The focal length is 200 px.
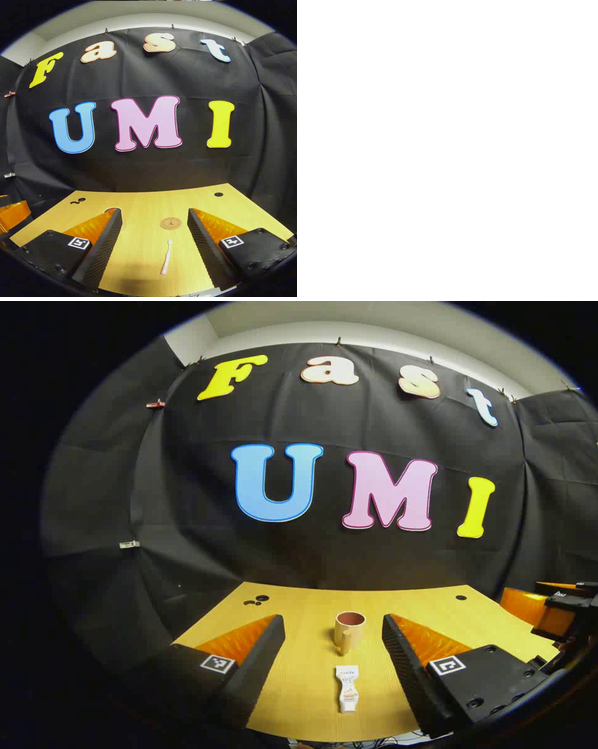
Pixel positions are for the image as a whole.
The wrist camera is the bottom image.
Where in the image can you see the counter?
(305,680)

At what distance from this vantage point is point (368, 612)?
0.578 meters

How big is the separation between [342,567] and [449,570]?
488 mm

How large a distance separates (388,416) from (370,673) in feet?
2.998

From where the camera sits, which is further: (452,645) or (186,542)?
(186,542)

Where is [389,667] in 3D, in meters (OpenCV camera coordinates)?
(0.185, 0.371, 0.304)

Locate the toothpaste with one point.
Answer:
[346,688]

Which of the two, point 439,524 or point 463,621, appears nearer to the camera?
point 463,621

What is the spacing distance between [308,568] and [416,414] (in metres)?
0.834

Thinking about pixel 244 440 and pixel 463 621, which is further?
pixel 244 440

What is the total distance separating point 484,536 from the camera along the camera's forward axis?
605 mm

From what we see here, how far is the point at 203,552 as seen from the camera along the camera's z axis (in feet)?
2.536

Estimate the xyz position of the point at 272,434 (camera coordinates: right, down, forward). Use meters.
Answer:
(-0.113, -0.379, 0.664)

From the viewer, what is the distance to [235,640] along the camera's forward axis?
0.342ft

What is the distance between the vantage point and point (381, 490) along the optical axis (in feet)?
2.124

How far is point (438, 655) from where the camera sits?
6.4 cm

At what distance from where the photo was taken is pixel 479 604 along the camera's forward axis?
1.572 feet

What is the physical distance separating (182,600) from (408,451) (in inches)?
44.79

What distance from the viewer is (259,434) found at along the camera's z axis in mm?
668

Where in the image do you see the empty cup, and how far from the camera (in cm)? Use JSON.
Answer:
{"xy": [348, 631], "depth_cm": 36.5}
